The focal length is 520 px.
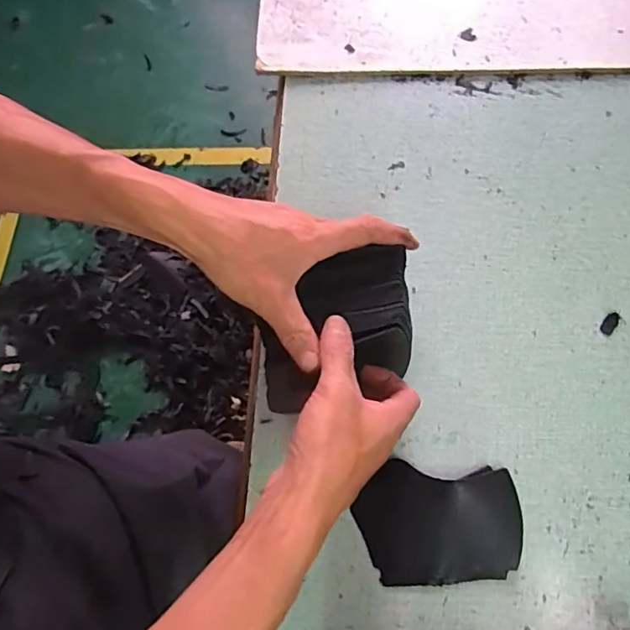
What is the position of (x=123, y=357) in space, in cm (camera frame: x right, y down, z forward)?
(-42.8, 10.4, 127.4)

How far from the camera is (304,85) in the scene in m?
0.503

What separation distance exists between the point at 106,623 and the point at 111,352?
3.249ft

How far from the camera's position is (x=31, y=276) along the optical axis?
136.6 centimetres

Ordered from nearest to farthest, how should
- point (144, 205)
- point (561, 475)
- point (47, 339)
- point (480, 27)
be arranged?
1. point (144, 205)
2. point (561, 475)
3. point (480, 27)
4. point (47, 339)

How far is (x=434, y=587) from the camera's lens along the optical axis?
0.369 meters

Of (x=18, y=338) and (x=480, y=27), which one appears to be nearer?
(x=480, y=27)

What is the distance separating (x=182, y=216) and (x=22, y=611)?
0.255 m

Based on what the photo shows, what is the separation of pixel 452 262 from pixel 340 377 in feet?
0.573

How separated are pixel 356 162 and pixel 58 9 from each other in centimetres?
144.9

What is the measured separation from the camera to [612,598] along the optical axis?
342 mm

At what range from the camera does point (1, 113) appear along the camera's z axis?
328 millimetres

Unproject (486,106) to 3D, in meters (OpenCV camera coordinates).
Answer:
(0.161, -0.192, 0.468)

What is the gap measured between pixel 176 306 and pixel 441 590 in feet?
3.321

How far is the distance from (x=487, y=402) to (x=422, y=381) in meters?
0.056

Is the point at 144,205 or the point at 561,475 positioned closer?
the point at 144,205

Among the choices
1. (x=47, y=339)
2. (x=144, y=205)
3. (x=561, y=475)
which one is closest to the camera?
(x=144, y=205)

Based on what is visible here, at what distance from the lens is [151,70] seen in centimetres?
149.3

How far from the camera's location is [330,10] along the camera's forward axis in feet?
1.688

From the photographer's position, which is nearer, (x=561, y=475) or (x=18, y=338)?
(x=561, y=475)

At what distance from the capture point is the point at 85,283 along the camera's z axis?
1.335 m

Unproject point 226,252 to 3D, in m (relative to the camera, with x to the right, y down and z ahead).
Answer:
(-0.050, -0.037, 0.328)

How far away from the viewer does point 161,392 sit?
1235mm
